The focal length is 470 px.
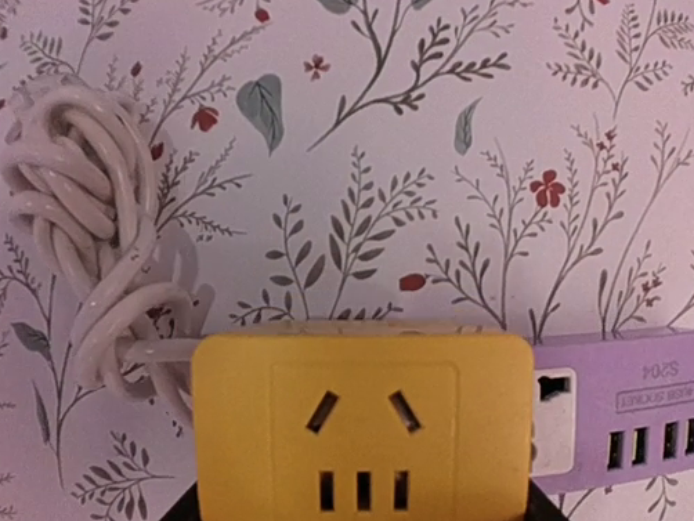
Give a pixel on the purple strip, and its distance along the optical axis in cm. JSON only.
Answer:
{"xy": [629, 413], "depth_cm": 12.5}

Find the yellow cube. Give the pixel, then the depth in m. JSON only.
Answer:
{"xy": [364, 448], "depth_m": 0.073}

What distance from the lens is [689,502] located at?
0.146 m

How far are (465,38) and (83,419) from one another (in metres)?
0.226

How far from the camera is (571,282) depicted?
6.33 inches

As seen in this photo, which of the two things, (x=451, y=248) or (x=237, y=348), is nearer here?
(x=237, y=348)

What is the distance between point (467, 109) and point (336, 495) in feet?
0.480

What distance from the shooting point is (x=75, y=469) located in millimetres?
172

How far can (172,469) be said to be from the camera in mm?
168

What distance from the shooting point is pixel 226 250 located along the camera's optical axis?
6.85 inches

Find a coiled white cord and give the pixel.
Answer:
(83, 227)

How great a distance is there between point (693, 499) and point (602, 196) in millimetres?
138

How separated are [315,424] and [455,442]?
23mm

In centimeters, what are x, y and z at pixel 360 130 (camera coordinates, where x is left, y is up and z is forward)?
(-0.5, 4.9, 17.4)

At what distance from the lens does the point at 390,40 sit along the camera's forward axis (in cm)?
17.6

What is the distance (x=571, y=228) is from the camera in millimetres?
163

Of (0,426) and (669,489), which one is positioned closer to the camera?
(669,489)

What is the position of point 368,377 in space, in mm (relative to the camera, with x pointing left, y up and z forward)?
(-3, -19, 74)

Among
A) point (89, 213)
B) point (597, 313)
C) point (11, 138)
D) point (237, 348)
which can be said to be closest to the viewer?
point (237, 348)

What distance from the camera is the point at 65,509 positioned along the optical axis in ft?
0.560
